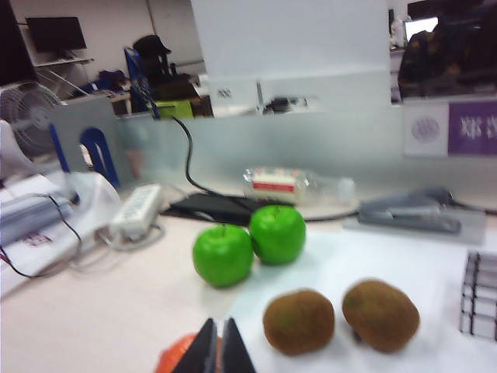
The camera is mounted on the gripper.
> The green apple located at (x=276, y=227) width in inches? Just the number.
2.9
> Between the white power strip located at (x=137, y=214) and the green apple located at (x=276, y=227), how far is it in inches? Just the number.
11.8
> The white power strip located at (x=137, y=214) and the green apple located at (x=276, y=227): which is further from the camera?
white power strip
